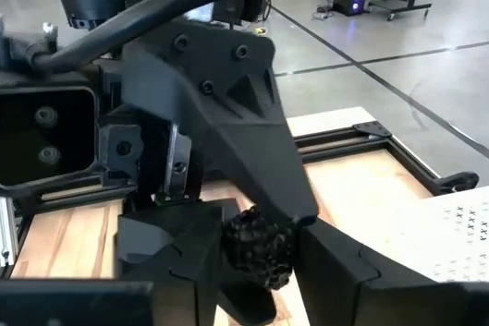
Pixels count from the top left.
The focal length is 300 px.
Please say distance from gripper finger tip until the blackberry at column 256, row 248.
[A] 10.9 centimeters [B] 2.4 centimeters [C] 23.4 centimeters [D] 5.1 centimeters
[B] 2.4 centimeters
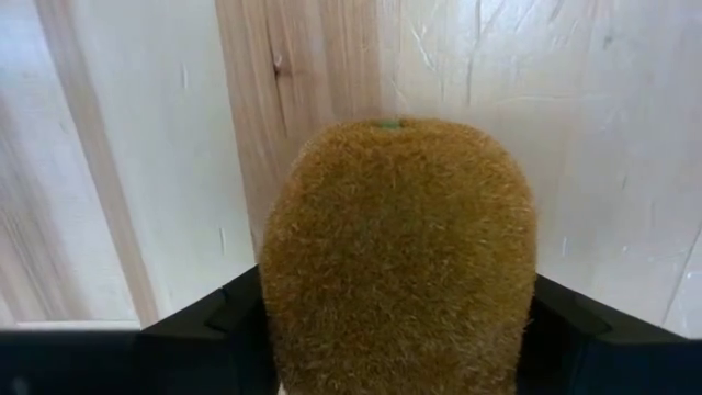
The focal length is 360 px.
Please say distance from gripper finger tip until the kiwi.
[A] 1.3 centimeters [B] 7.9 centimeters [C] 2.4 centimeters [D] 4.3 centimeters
[D] 4.3 centimeters
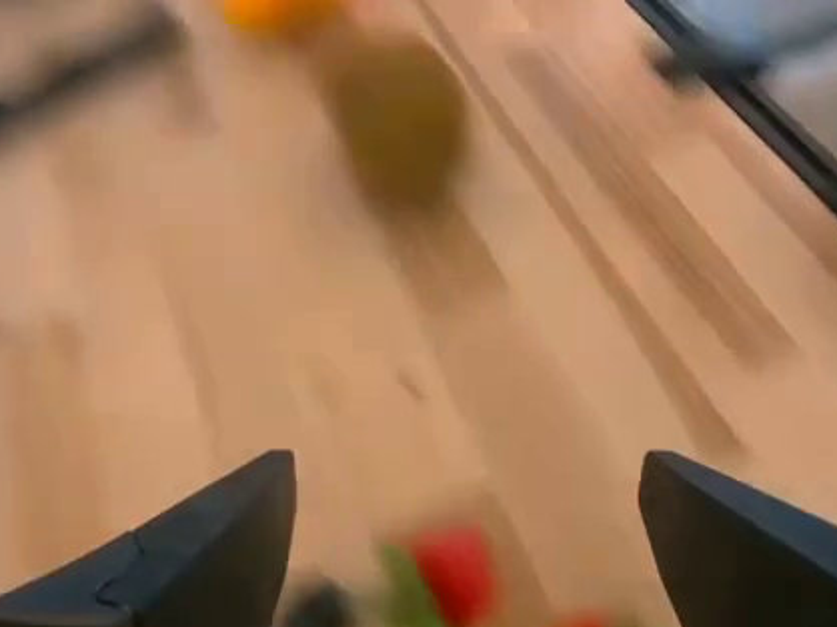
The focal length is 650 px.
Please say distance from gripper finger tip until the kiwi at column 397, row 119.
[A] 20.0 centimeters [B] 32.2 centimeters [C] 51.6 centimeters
[A] 20.0 centimeters
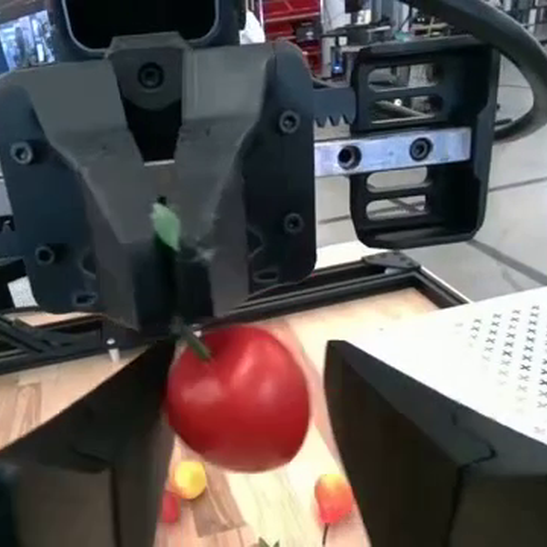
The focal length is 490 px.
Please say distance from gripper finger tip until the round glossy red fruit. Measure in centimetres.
2.8 centimeters
